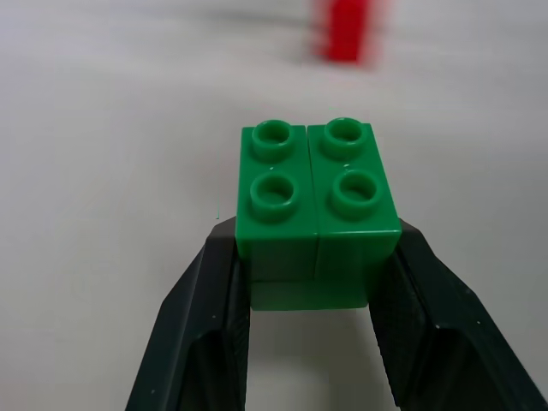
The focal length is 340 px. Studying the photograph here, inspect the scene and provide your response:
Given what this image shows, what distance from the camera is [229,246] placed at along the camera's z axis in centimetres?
7.5

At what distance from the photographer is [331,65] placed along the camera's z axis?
0.19 m

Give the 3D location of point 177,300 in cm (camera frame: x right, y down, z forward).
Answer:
(-1.9, 1.8, 6.5)

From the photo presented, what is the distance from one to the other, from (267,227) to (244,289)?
0.02 metres

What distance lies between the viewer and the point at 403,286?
0.07m

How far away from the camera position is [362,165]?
7.8 centimetres

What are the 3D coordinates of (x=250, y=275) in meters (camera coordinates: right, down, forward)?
(-0.005, 0.016, 0.076)

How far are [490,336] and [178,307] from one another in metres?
0.06

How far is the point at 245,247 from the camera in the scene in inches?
2.74

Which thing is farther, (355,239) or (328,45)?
(328,45)

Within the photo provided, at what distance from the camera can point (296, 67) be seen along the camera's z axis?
19.4cm

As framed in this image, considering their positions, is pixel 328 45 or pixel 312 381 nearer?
pixel 312 381

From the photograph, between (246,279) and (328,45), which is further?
(328,45)

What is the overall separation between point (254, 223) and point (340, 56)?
15.7 centimetres

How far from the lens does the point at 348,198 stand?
73 millimetres

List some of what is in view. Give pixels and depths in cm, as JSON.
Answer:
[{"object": "studded green cube", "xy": [321, 210], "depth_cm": 7.0}]

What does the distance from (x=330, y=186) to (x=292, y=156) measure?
13mm

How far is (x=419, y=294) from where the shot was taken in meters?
0.06
